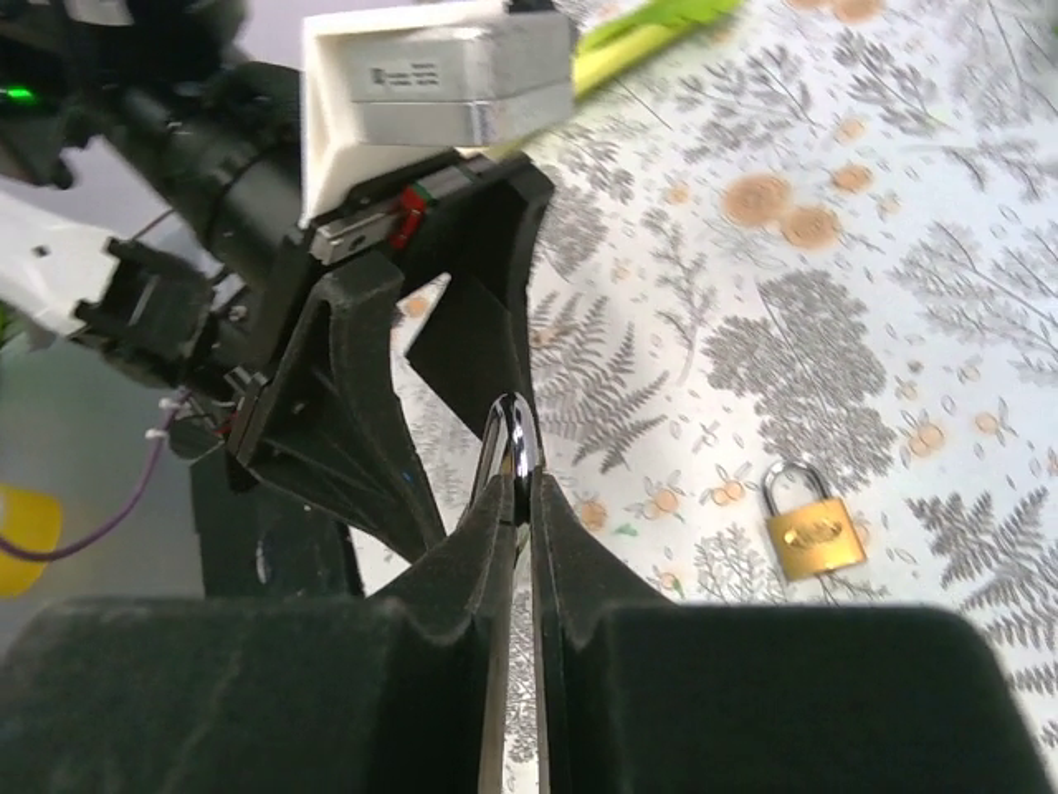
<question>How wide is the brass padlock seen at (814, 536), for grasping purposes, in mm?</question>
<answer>37 millimeters.</answer>
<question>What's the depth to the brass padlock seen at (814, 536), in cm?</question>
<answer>30.3 centimeters.</answer>
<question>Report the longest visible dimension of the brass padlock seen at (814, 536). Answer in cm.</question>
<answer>6.0 centimeters.</answer>
